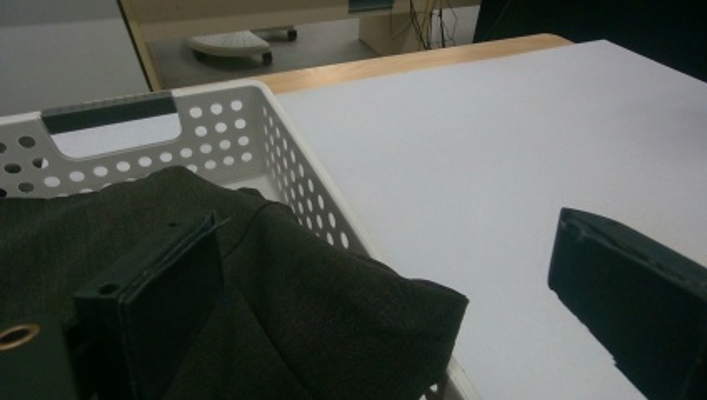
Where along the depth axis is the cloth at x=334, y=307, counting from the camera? 133 mm
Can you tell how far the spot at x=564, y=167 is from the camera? 353 mm
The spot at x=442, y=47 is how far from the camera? 1815 mm
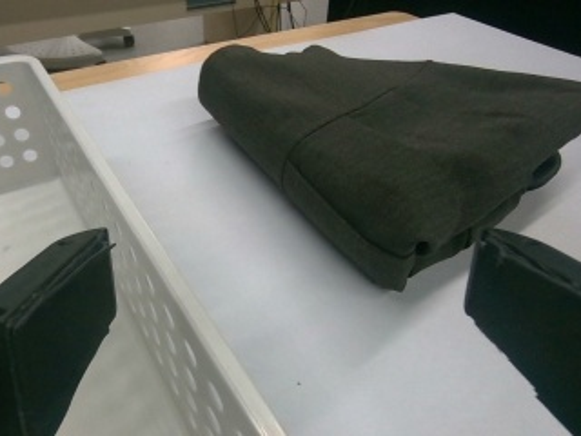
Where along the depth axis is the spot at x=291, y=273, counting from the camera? 232 mm
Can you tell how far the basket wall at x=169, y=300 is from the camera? 121 mm
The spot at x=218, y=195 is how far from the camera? 275 mm
